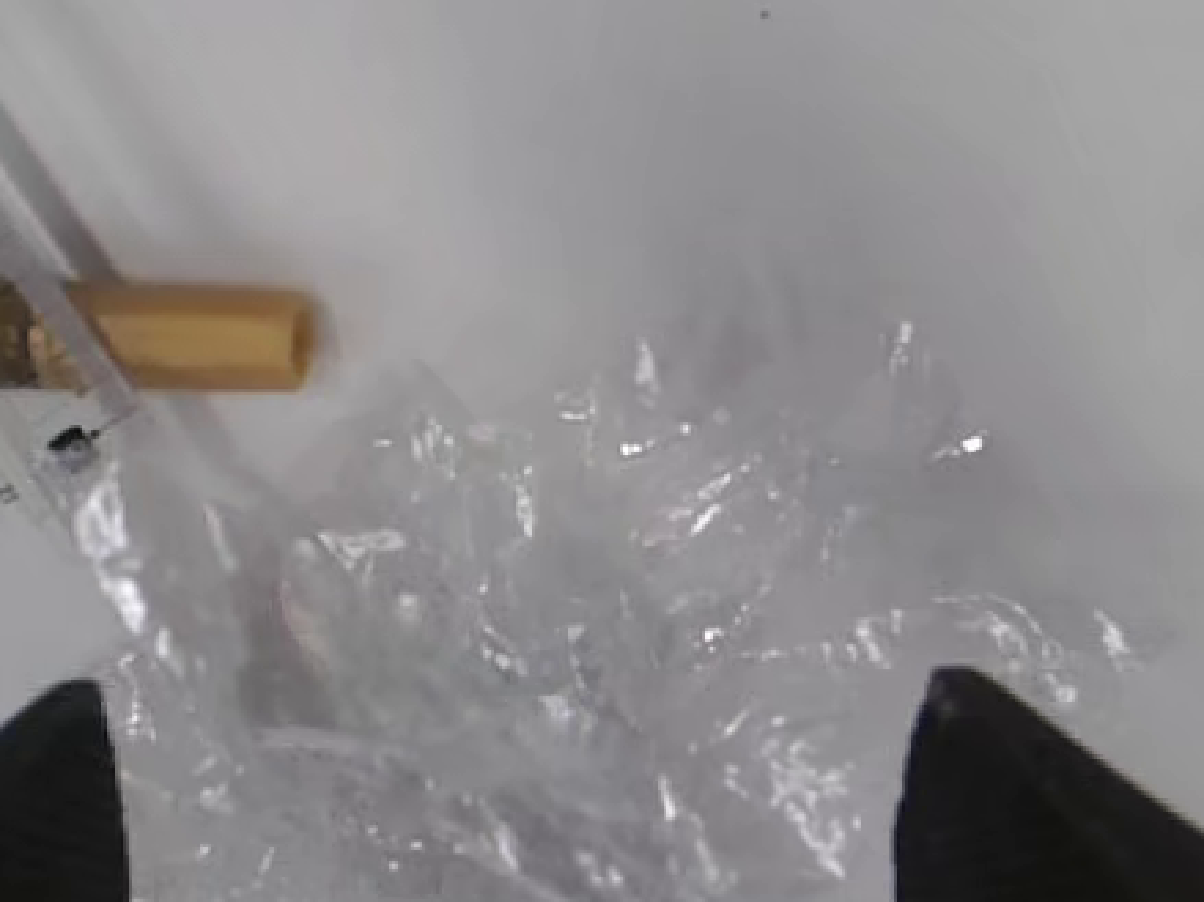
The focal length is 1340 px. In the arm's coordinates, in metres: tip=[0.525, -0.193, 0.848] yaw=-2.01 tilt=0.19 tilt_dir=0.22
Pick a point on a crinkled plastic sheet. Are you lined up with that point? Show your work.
Crinkled plastic sheet: pixel (489, 722)
Spot straight below the gripper: (550, 493)
Error right in the image ~ -0.009 m
Error up in the image ~ -0.033 m
Image right, in the arm's axes = (cos(yaw), sin(yaw)) = (cos(-2.01), sin(-2.01)) = (-0.425, -0.905)
Image up, in the arm's axes = (-sin(yaw), cos(yaw)) = (0.905, -0.425)
Move = error right * image right + error up * image up = -0.009 * (-0.425, -0.905) + (-0.033) * (0.905, -0.425) = (-0.026, 0.022) m
Goal = tip + move = (0.525, -0.193) + (-0.026, 0.022) = (0.499, -0.171) m
Distance to move = sqrt((-0.026)**2 + 0.022**2) = 0.034 m
Lined up (within 0.02 m)? 0.034 >= 0.02, so no
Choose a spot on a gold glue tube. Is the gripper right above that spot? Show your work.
Gold glue tube: pixel (176, 338)
Spot straight below the gripper: (550, 493)
Error right in the image ~ -0.048 m
Error up in the image ~ 0.023 m
Image right, in the arm's axes = (cos(yaw), sin(yaw)) = (cos(-2.01), sin(-2.01)) = (-0.425, -0.905)
Image up, in the arm's axes = (-sin(yaw), cos(yaw)) = (0.905, -0.425)
Move = error right * image right + error up * image up = -0.048 * (-0.425, -0.905) + 0.023 * (0.905, -0.425) = (0.041, 0.034) m
Goal = tip + move = (0.525, -0.193) + (0.041, 0.034) = (0.566, -0.159) m
Distance to move = sqrt(0.041**2 + 0.034**2) = 0.053 m
Lined up (within 0.02 m)? 0.053 >= 0.02, so no
